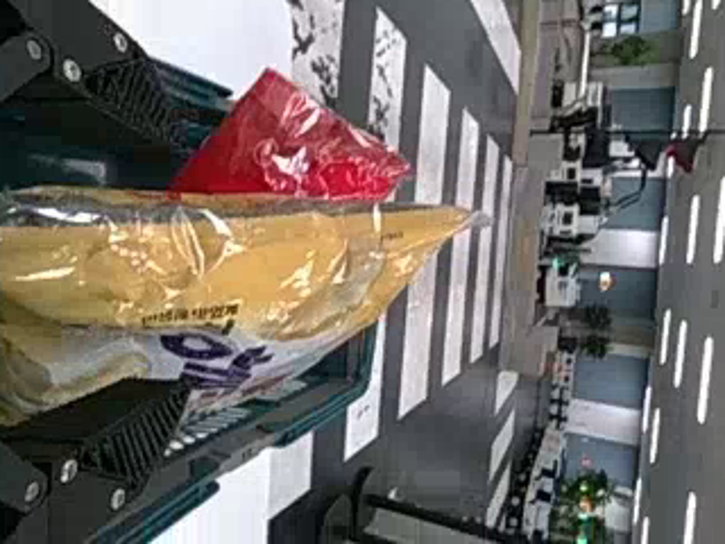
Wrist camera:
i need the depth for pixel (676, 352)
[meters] 9.62
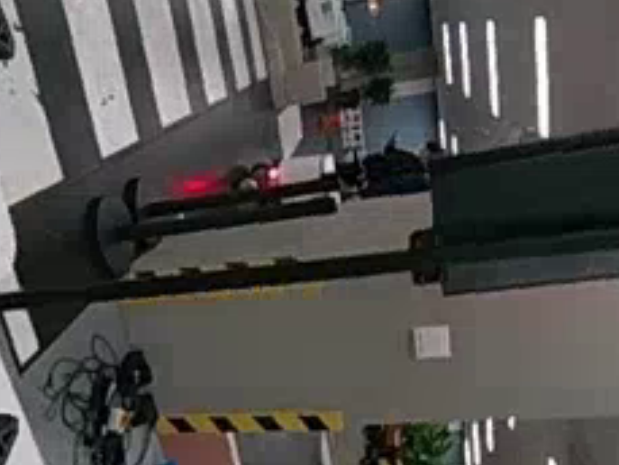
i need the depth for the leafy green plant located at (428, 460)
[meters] 10.91
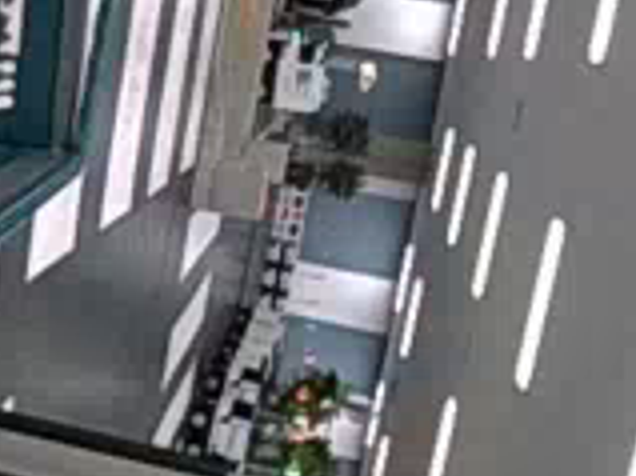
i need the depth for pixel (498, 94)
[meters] 9.72
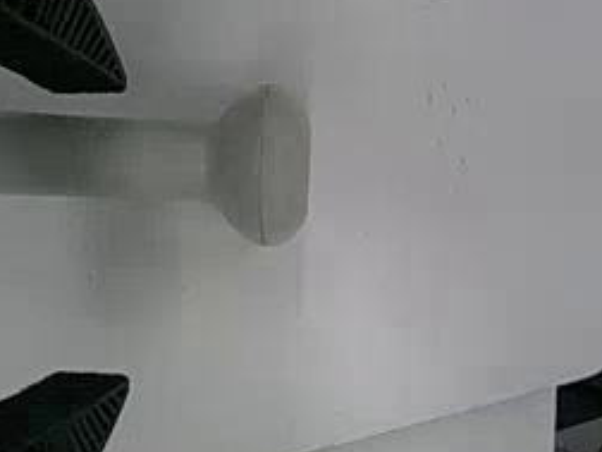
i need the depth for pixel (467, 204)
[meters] 0.34
